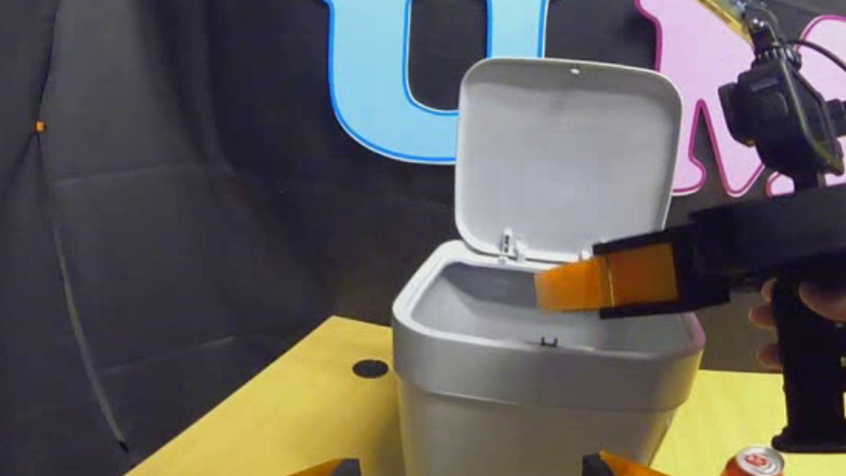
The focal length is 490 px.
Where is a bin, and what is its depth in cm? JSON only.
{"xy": [535, 405], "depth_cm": 28.6}
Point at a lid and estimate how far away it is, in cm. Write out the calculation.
Location: (565, 158)
Edges: (459, 155), (673, 169)
Span in pixels = sqrt((673 - 459)^2 + (169 - 155)^2) = 214 px
Physical span: about 19.2 cm
Depth = focal length * physical span / span in pixels = 490 * 19.2 / 214 = 44.0 cm
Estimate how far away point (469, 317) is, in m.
0.49
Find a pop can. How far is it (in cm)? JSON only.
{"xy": [750, 472], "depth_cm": 36.0}
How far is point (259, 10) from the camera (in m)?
0.57
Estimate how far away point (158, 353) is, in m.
0.70
